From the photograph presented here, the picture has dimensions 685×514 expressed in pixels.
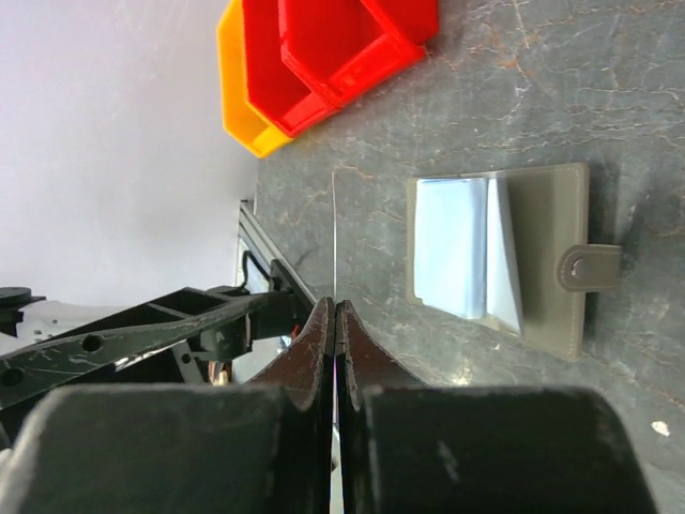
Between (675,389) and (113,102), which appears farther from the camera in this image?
(113,102)

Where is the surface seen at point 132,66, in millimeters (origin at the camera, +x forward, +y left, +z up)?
(626, 314, 289)

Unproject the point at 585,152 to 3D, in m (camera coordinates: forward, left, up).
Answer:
(0.220, -0.130, 0.056)

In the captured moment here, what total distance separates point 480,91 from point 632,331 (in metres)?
0.173

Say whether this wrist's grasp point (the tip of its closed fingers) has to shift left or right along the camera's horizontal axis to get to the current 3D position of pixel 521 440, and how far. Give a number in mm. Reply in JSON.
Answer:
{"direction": "right", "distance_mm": 16}

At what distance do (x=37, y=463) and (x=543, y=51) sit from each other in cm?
28.2

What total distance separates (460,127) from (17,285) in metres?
0.746

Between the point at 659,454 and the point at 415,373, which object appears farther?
the point at 415,373

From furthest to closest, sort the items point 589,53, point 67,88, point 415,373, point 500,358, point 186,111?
point 186,111 > point 67,88 > point 415,373 > point 500,358 > point 589,53

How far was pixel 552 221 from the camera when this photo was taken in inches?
9.08

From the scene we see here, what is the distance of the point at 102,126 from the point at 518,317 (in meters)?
0.663

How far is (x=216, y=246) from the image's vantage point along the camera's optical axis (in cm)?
83.3

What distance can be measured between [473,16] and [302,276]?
14.78 inches

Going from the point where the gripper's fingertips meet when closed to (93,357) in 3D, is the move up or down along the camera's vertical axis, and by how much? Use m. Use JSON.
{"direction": "down", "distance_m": 0.029}

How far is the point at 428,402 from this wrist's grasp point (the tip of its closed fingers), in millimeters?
116

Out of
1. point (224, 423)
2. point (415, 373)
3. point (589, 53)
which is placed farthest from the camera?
point (415, 373)

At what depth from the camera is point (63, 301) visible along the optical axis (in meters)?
0.734

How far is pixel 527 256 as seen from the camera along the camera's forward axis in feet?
0.815

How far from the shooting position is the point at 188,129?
0.705 meters

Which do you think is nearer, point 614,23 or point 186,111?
point 614,23

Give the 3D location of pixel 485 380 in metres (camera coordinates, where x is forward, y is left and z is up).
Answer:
(0.295, -0.102, -0.086)

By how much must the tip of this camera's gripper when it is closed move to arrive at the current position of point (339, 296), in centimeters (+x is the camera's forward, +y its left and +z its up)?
(33.1, -0.1, -2.5)

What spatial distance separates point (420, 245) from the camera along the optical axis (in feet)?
1.084

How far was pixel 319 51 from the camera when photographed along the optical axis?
369mm

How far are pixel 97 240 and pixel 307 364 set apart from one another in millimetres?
756

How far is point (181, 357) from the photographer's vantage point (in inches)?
10.23

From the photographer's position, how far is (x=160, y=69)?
64.4 cm
